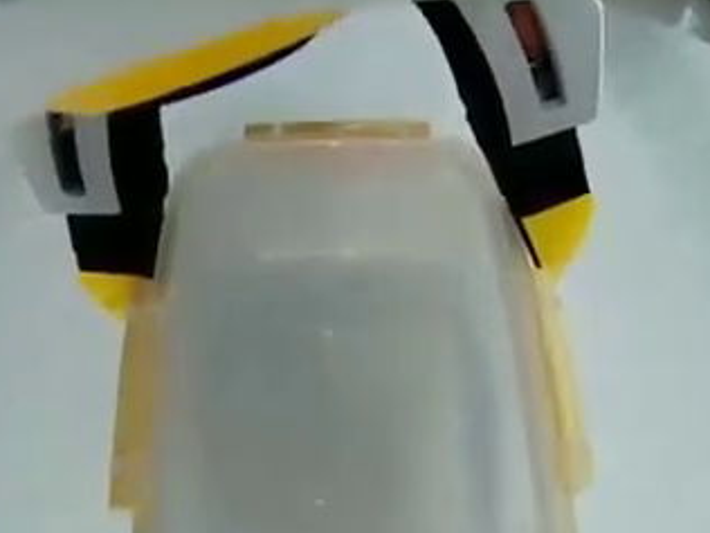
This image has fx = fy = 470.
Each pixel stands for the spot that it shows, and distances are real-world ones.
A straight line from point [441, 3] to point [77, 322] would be 0.20 m long.
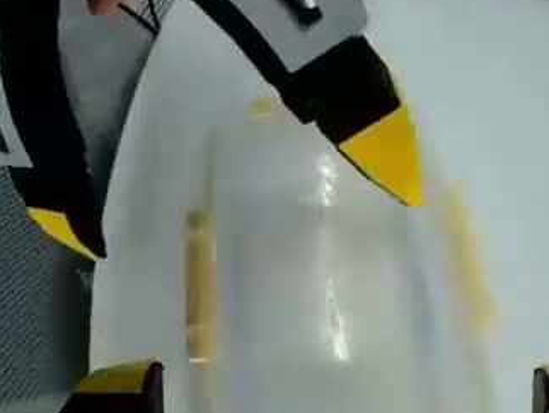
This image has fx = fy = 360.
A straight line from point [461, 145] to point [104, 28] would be 0.34 m long.
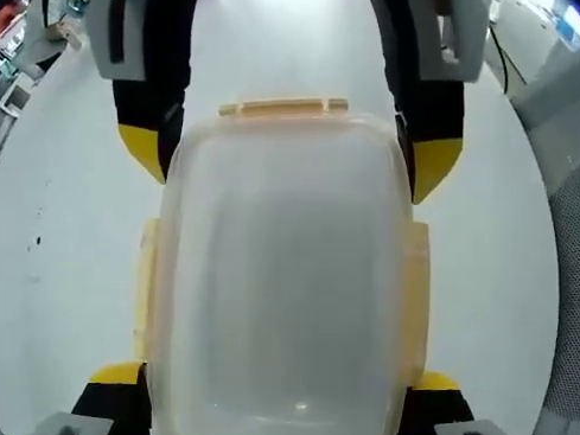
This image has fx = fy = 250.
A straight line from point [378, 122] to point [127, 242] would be 0.24 m long.
